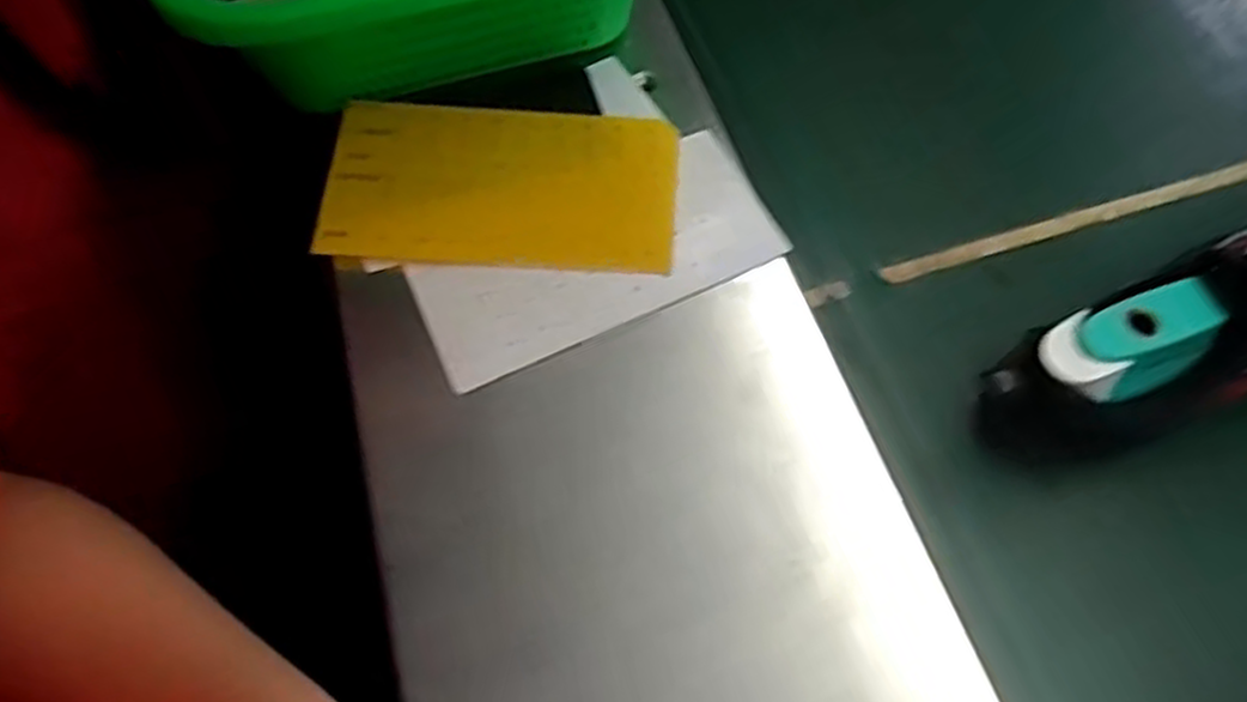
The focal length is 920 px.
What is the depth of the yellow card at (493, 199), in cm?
52.2
